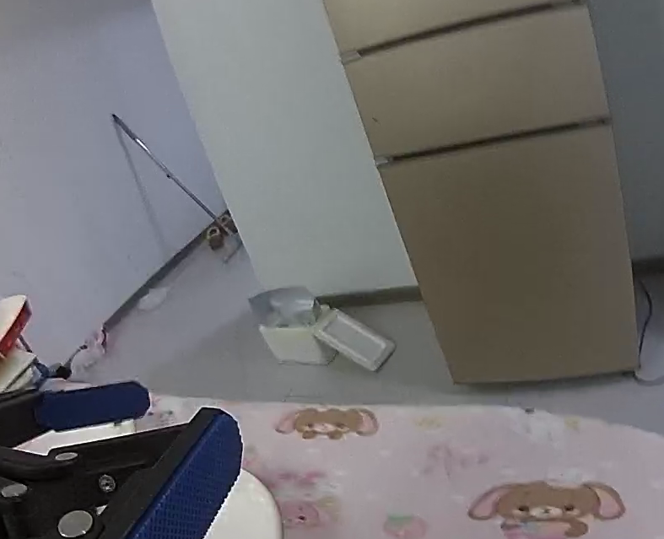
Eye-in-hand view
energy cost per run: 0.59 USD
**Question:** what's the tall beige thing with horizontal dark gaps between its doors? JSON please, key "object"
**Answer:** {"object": "refrigerator"}

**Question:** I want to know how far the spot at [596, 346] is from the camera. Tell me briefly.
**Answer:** Estimated at 1.18 m.

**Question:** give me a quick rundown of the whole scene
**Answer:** A black gripper with blue pads reaches over a table covered in a pink cartoon-print cloth, with a white round item partly hidden beneath it. Beyond the table, a beige refrigerator stands on a grey floor near an open white bin with a bag in it. A long thin pole leans against the wall at the back left.

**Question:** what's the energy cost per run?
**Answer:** 0.59 USD

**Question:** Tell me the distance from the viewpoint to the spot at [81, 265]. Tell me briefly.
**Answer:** That's 2.79 m.

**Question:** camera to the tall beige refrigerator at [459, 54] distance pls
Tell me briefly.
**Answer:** 0.94 m, roughly.

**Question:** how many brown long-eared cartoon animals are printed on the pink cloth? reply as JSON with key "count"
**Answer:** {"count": 2}

